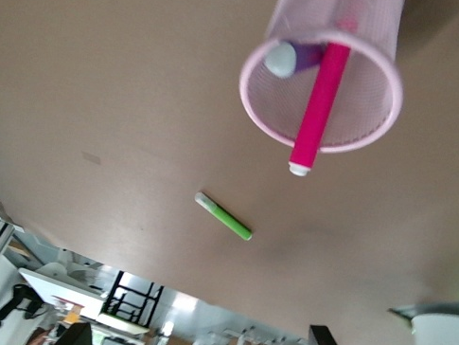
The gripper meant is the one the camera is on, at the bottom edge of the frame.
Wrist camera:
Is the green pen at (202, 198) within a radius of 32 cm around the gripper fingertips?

no

